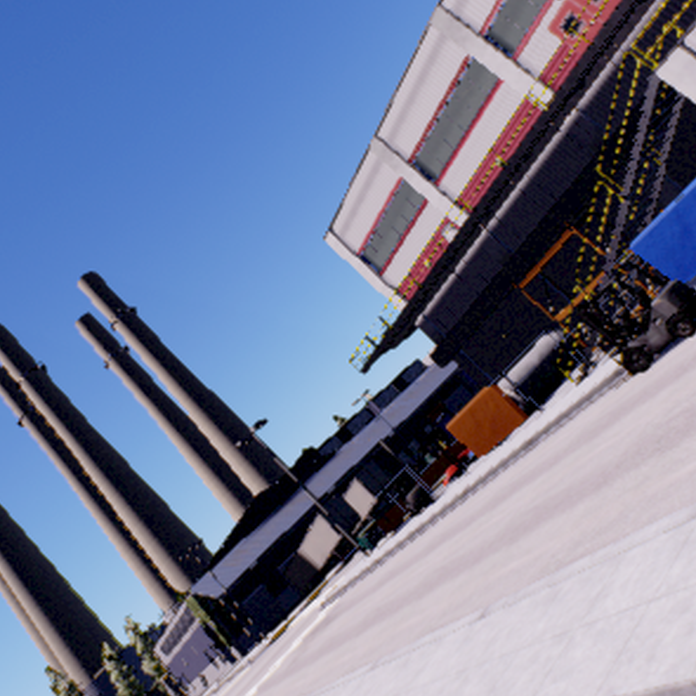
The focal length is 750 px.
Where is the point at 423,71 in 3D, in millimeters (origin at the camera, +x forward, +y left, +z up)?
(35263, -3470, 13227)

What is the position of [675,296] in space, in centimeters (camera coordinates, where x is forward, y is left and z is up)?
(1929, -783, 140)

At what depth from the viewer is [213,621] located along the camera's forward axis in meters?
73.2

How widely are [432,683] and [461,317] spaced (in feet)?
98.4

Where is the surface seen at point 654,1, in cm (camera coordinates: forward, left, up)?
(2757, -1094, 1266)

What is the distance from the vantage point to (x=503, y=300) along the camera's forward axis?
40116 millimetres

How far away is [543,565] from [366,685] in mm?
4805

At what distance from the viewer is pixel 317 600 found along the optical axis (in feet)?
192

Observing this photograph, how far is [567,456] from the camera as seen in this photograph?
790 inches

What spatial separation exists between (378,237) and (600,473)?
1165 inches

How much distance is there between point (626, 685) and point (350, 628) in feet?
73.4

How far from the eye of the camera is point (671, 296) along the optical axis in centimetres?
1931

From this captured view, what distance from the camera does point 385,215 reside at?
139 feet

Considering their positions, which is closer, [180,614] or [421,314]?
[421,314]

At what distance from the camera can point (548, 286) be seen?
3753 centimetres

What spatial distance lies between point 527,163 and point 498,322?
31.6ft

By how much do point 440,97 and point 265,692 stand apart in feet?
92.1

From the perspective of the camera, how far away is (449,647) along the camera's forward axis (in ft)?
42.0

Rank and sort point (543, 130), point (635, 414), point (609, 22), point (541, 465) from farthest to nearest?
point (543, 130) → point (609, 22) → point (541, 465) → point (635, 414)

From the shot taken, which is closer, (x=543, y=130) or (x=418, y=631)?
(x=418, y=631)

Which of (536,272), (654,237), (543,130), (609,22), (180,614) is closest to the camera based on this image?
(654,237)

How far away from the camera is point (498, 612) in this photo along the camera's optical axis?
12.1m

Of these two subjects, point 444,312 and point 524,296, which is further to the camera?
point 444,312
